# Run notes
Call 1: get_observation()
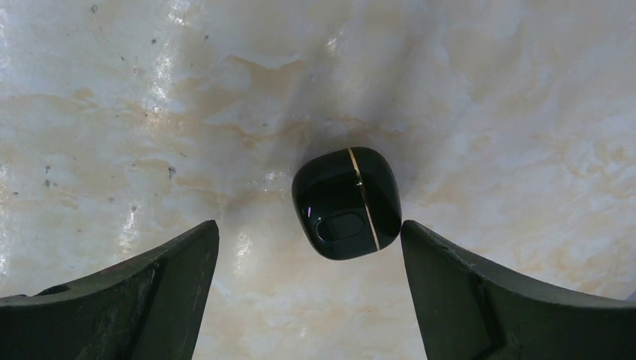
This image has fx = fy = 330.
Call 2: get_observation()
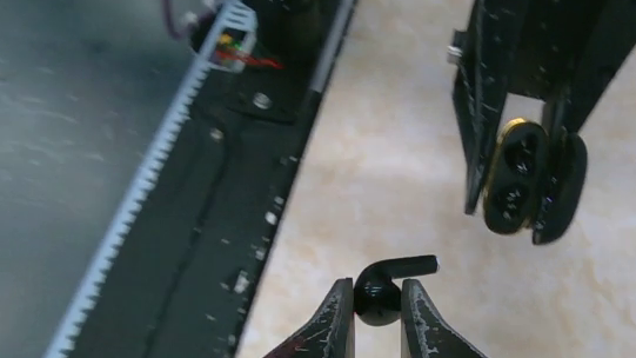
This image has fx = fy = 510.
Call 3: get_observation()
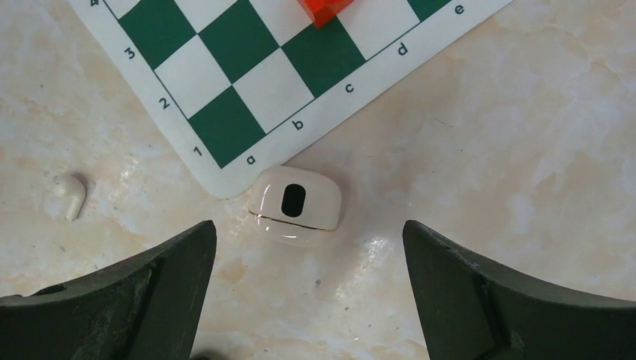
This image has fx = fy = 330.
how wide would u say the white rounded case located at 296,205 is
2.1 inches.
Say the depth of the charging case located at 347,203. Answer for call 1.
5.3 inches.
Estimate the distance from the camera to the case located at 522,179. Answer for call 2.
9.1 inches.
